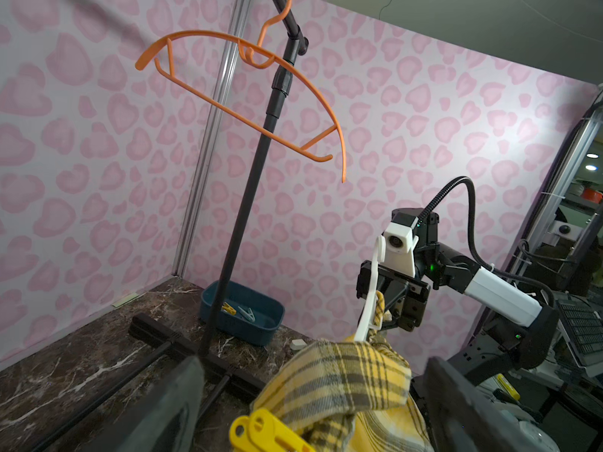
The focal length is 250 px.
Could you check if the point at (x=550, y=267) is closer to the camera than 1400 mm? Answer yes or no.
yes
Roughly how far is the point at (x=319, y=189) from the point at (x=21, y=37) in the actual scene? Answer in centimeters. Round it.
My estimate is 65 cm.
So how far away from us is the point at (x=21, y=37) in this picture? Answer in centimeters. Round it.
About 38 cm from the camera.
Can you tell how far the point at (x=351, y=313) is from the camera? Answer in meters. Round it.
Looks like 0.87 m.
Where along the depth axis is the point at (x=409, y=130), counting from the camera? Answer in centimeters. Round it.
Estimated at 73 cm.
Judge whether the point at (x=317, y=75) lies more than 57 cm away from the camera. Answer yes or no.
yes
